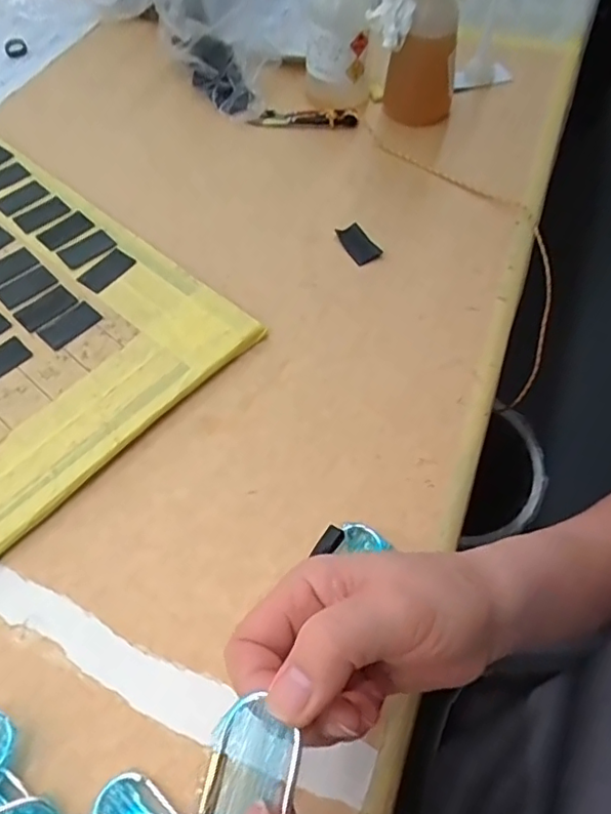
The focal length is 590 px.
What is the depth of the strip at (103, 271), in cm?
46.2
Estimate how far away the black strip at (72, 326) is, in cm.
43.4
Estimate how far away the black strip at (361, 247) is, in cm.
48.6
